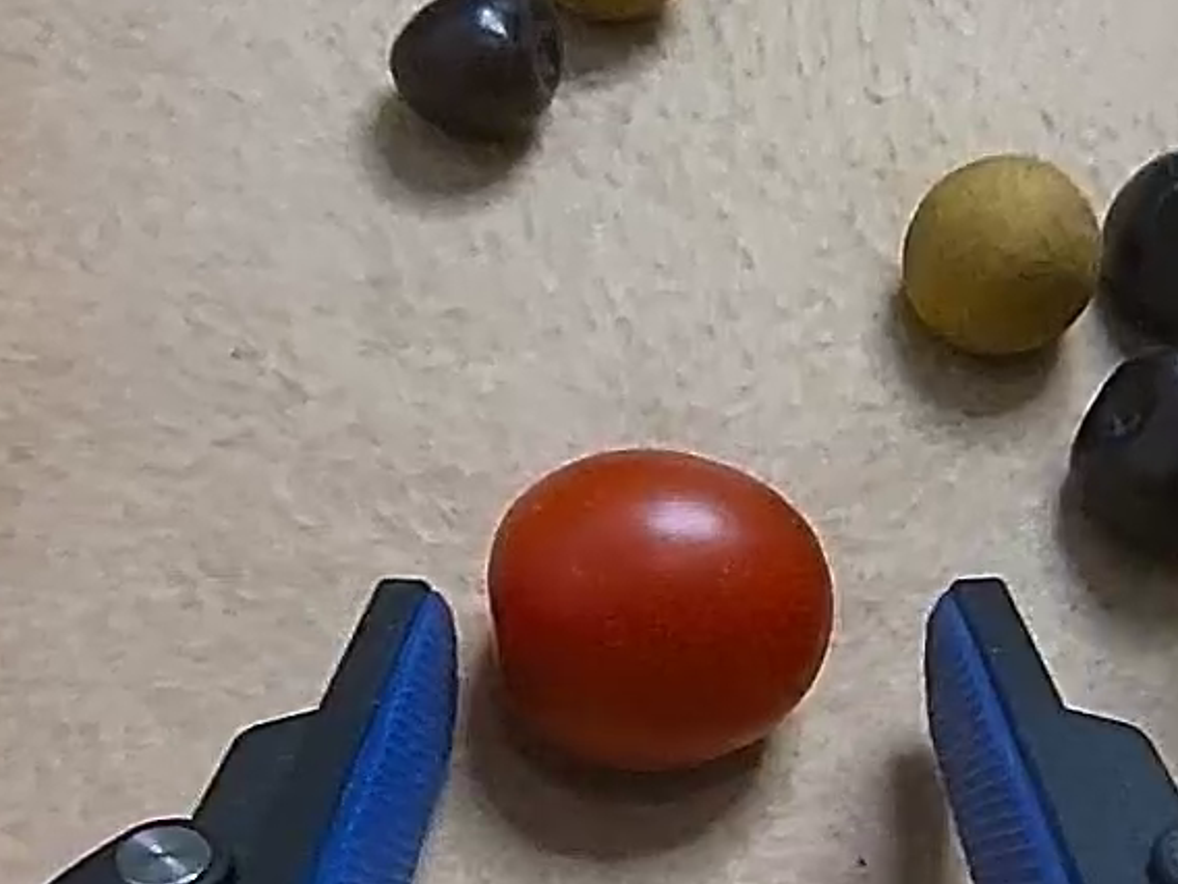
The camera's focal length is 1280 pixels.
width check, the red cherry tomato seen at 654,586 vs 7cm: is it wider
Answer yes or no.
no
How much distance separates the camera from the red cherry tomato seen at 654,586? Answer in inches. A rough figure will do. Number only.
4
